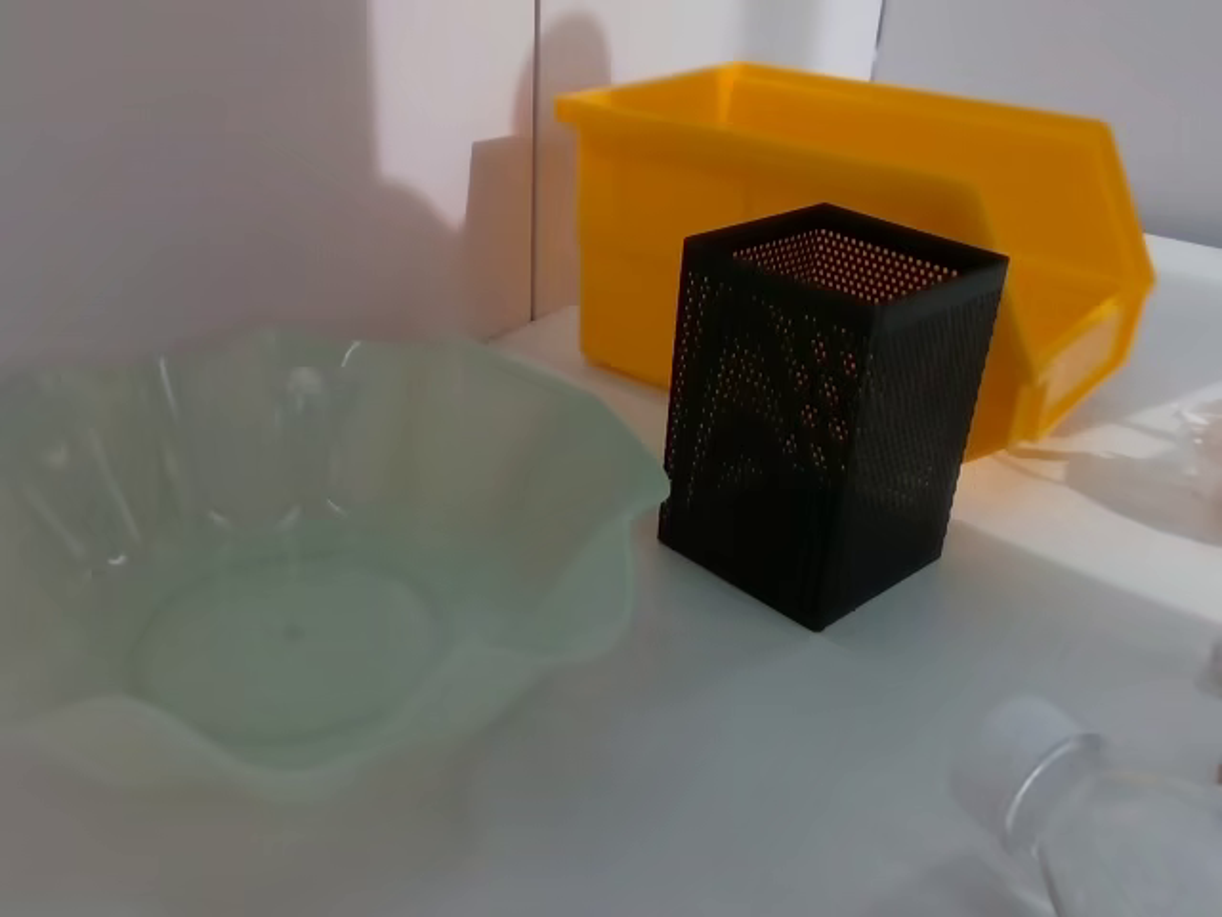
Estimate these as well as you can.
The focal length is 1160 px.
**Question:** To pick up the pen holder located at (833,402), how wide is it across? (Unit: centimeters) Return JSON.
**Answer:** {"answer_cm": 9.8}

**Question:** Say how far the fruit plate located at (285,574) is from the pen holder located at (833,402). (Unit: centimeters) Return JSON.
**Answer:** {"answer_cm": 18.4}

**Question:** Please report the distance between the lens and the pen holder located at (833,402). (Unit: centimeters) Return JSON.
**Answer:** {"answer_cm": 33.2}

